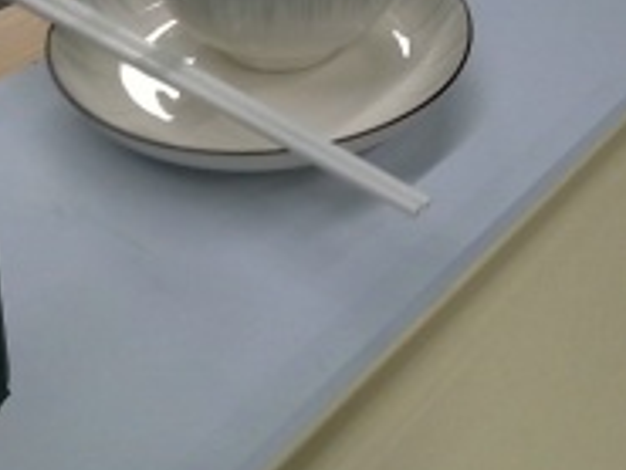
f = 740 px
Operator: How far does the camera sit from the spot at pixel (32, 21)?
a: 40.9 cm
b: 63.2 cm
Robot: a: 40.9 cm
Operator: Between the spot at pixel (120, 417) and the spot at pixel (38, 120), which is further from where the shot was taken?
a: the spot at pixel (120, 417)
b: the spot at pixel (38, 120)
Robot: b: the spot at pixel (38, 120)
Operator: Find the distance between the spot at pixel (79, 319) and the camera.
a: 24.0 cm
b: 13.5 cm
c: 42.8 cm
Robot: a: 24.0 cm
